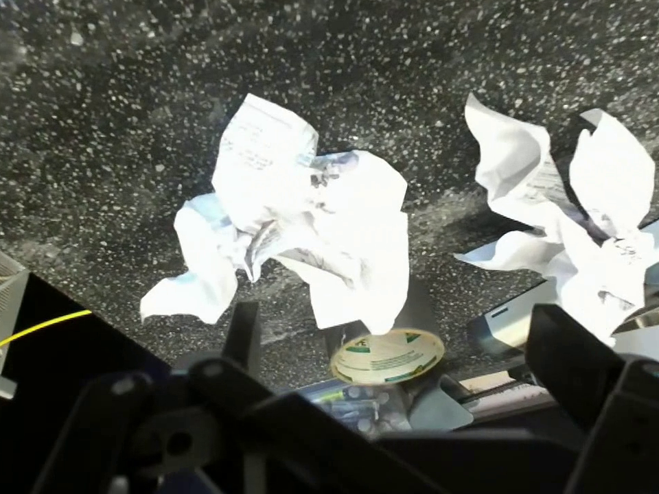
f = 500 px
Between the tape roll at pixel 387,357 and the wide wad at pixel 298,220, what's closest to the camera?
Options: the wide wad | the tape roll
the wide wad
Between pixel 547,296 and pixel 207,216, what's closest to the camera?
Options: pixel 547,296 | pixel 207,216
pixel 207,216
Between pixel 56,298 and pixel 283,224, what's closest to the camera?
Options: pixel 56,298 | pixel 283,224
pixel 283,224
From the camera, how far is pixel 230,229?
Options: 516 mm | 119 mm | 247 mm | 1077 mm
247 mm
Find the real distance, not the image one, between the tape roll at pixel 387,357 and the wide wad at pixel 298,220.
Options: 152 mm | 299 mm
152 mm
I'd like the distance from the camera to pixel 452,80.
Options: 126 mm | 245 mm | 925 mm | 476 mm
245 mm
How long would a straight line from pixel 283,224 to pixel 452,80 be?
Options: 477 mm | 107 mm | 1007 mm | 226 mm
107 mm
